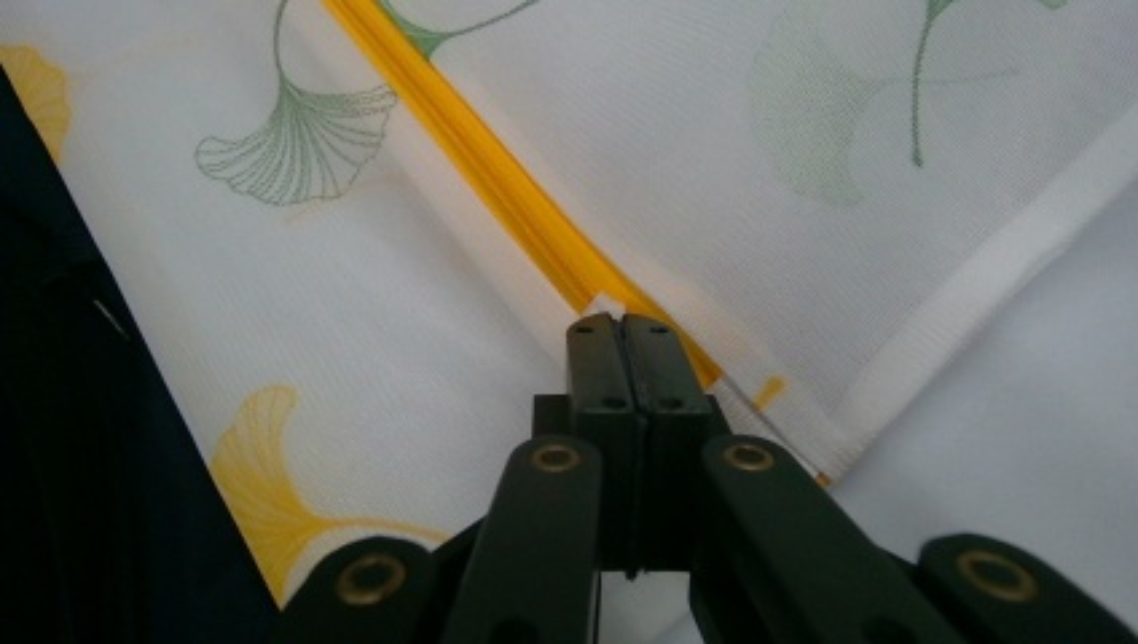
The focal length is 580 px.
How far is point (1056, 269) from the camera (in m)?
0.13
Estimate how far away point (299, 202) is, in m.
0.14
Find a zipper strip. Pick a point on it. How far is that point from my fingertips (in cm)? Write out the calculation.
Where the fingertips would meet: pixel (613, 366), depth: about 11.2 cm
Zipper strip: pixel (497, 183), depth: about 13.7 cm
Forward = object depth - fingertip depth = 13.7 - 11.2 = 2.5 cm
Right of the fingertips: about -2.5 cm
Down from the fingertips: about -4.1 cm
Distance = sqrt(forward^2 + right^2 + down^2) = sqrt(2.5^2 + (-2.5)^2 + (-4.1)^2) = 5.4 cm
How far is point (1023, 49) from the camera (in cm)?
12.7
